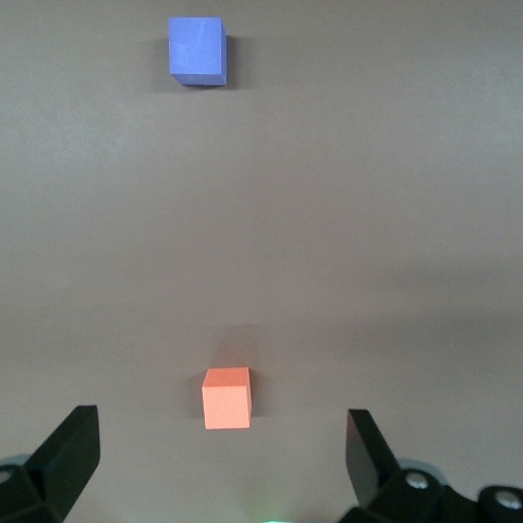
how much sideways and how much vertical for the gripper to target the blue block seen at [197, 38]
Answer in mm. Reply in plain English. It needs 50 millimeters left and 277 millimeters up.
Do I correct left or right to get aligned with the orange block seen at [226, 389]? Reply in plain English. Left, that's it.
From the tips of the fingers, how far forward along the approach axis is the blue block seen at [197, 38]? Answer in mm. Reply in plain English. The blue block seen at [197, 38] is 347 millimeters ahead.
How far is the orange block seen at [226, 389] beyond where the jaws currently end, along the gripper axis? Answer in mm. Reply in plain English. Approx. 387 millimeters.
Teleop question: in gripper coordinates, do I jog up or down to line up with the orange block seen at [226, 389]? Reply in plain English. In the end effector's frame, pointing straight at the orange block seen at [226, 389] requires the gripper to move down.
